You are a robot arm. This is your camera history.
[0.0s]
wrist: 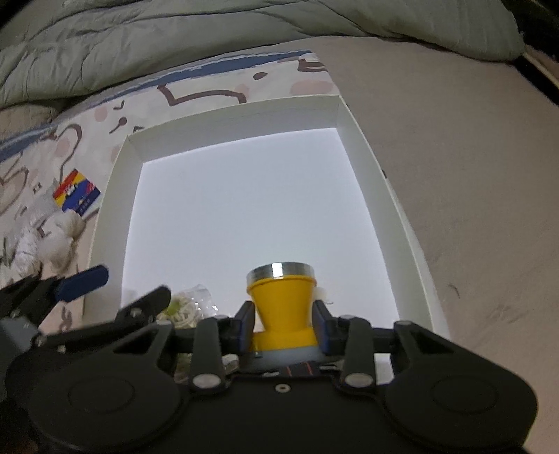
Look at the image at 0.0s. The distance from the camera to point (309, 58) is 37cm.
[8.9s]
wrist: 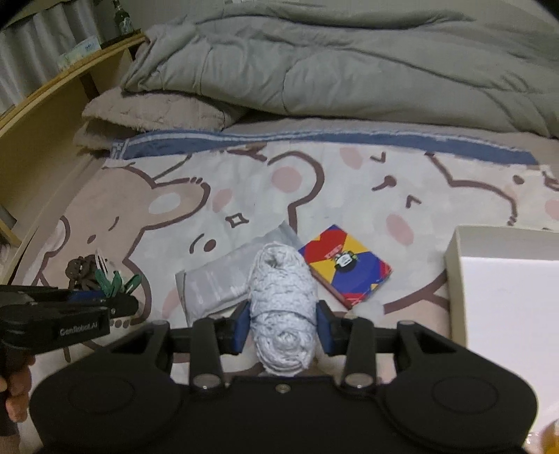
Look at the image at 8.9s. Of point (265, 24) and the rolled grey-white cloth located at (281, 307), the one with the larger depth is point (265, 24).
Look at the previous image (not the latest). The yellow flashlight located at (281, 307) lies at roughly 13cm from the camera.
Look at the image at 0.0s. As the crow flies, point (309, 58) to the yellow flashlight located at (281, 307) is 43cm.
